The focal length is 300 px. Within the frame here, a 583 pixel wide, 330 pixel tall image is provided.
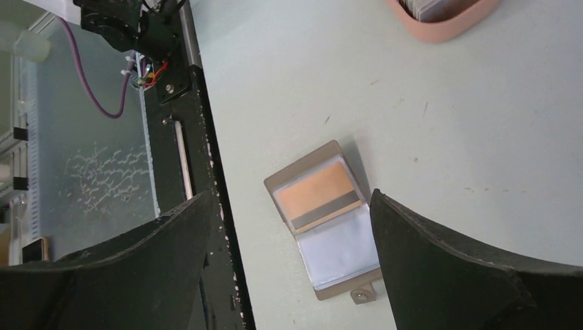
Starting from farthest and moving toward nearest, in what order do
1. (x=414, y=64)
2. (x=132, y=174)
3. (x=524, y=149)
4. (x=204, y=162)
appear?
(x=132, y=174), (x=204, y=162), (x=414, y=64), (x=524, y=149)

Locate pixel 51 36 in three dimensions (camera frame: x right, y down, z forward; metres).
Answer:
(-0.592, -0.313, 0.715)

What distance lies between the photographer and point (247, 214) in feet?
1.32

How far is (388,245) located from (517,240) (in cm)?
22.9

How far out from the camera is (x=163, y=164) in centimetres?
47.8

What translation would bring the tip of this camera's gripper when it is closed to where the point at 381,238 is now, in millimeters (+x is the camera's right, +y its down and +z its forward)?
(40, 15, -20)

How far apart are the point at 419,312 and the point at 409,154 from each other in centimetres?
25.5

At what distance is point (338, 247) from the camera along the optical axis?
1.096 feet

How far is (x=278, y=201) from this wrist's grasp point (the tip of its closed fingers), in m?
0.21

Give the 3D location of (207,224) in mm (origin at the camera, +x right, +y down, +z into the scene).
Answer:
(-40, 27, 136)

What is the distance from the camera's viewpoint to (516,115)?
0.940 ft

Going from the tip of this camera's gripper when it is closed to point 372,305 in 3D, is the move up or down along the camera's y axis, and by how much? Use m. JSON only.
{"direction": "down", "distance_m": 0.134}

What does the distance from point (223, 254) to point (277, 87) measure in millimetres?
241

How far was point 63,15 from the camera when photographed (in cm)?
37.7

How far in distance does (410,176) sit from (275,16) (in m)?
0.30

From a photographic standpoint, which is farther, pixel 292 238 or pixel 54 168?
pixel 54 168

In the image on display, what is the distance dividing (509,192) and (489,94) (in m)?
0.10

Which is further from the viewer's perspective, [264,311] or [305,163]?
[264,311]

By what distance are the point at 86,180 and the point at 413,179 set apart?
0.58 meters

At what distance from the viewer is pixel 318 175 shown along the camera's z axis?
0.34 metres

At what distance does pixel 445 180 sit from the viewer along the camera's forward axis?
0.30 metres

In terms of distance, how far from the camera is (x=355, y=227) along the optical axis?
330 millimetres

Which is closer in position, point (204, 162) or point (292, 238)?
point (292, 238)

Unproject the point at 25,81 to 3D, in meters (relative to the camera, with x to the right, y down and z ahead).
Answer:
(-0.675, -0.210, 0.737)

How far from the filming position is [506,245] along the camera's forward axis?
27.5 centimetres

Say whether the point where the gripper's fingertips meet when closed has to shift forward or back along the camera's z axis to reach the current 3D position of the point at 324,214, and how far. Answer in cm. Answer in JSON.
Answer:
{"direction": "forward", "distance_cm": 19.2}

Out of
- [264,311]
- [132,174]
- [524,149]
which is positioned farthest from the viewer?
[132,174]
